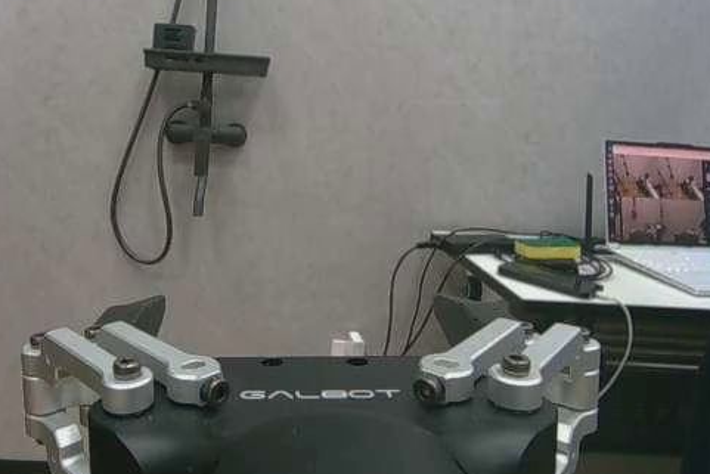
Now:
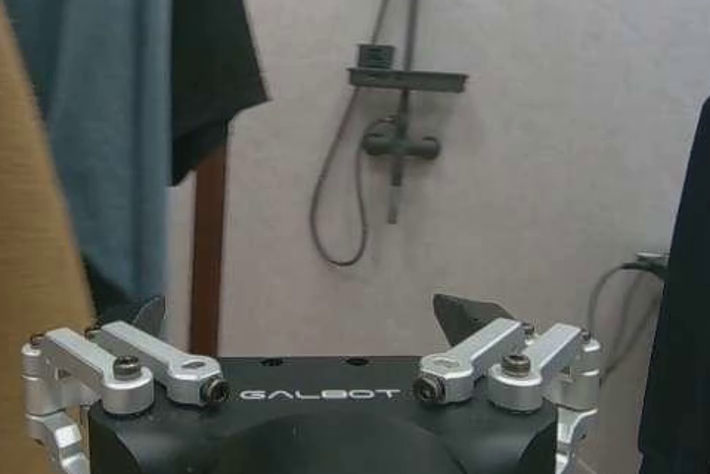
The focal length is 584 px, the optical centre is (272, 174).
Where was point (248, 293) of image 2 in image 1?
[44, 302]
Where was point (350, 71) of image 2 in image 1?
[146, 52]
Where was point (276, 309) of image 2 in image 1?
[77, 317]
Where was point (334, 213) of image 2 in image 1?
[137, 208]
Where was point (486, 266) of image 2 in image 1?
[295, 254]
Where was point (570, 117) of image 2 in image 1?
[369, 102]
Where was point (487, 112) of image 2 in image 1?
[291, 98]
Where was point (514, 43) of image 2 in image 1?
[315, 27]
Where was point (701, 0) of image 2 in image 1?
out of view
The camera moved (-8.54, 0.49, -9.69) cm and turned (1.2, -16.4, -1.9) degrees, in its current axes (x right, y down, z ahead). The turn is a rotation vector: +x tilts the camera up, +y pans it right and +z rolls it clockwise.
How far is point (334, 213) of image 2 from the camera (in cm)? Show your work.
Match in image 1: (137, 208)
Lens distortion: small
Without the rotation = (137, 208) rotated by (-1.2, 16.4, 1.9) degrees = (305, 218)
Disparity in x = 305 - 334 = -29 px
Pixels from centre = 305 - 272 = 33 px
Depth = (focal length * move right - pixels from centre * move ahead) / disparity = (584 * (-8.54) - 33 * (-9.69)) / (-29) = (-4987.36 - (-319.77)) / (-29) = -4667.59 / (-29) = 161.0 cm
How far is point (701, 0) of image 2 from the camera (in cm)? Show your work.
Match in image 1: out of view, so can't triangulate
Depth by eye: about 132.0 cm
